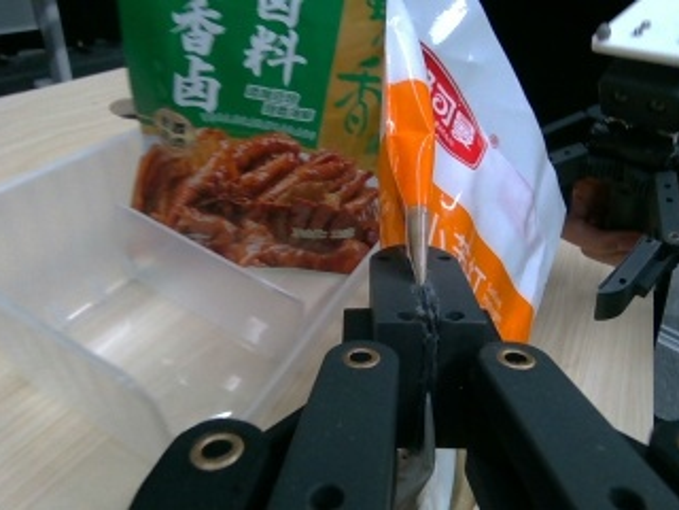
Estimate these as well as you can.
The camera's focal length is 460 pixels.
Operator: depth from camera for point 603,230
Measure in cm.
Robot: I'd estimate 29.1 centimetres.
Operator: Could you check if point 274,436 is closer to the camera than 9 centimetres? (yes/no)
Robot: Yes
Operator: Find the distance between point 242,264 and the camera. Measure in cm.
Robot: It's about 31.9 centimetres away.
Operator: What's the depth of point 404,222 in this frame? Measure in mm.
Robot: That's 106 millimetres.
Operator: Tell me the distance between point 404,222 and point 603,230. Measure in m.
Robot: It's about 0.244 metres.
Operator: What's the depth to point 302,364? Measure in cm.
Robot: Its depth is about 28.0 centimetres.
